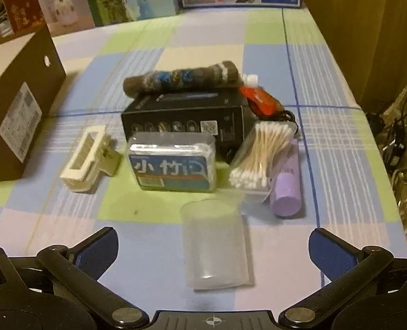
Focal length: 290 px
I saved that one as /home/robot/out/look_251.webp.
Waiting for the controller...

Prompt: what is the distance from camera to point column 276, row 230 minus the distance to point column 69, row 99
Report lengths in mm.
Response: -183

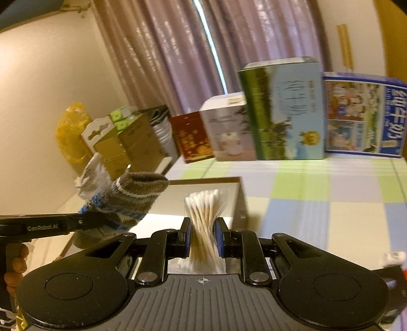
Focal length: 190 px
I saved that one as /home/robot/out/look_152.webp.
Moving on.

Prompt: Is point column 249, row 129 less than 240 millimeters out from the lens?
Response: nope

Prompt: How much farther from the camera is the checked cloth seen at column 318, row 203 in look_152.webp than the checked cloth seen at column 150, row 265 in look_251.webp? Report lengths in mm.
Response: 110

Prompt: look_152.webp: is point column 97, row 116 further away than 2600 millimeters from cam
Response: nope

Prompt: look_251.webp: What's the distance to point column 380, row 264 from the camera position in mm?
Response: 74

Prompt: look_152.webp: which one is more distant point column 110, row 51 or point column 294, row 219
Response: point column 110, row 51

